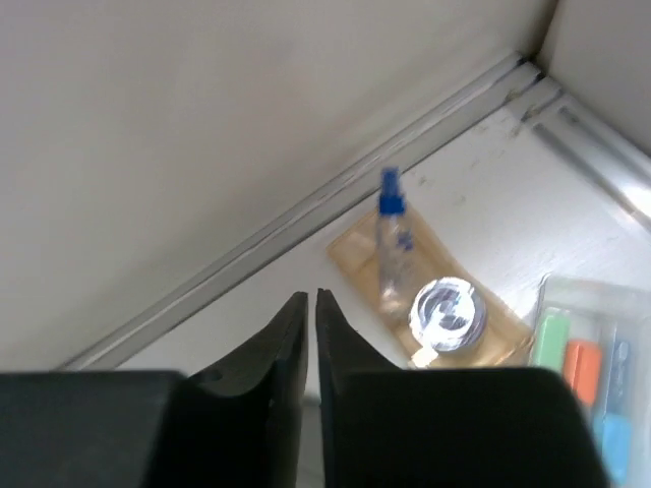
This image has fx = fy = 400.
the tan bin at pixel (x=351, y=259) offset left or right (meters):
0.030 to the right
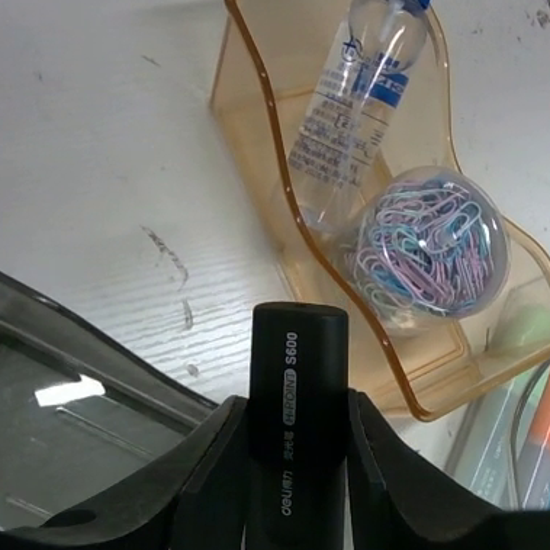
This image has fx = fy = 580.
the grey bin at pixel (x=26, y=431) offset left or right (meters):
0.098 to the left
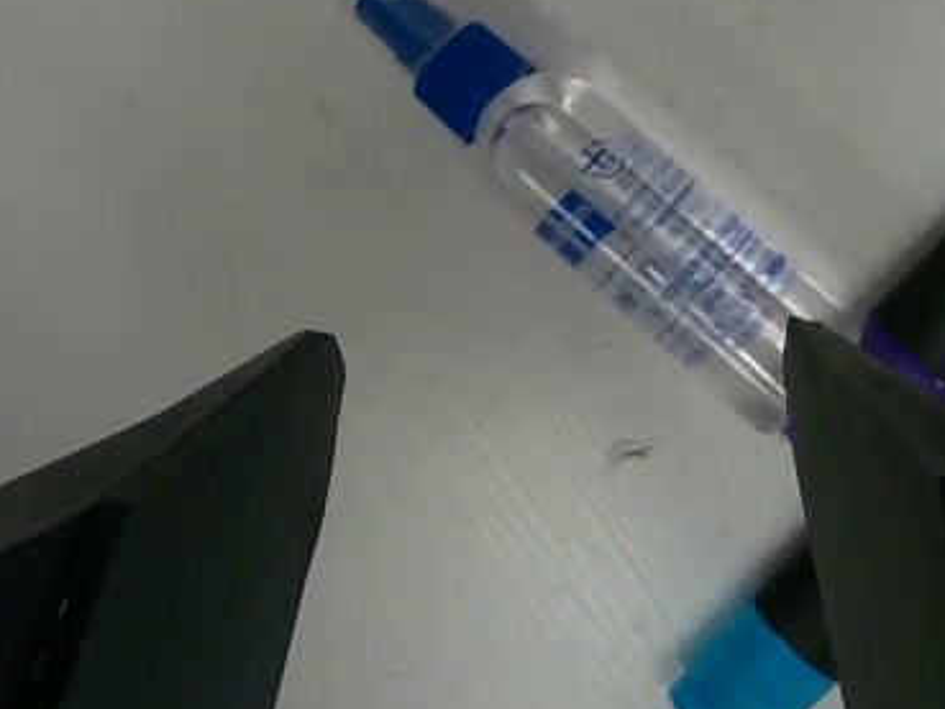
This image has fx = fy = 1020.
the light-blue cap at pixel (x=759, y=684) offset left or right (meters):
0.042 to the right
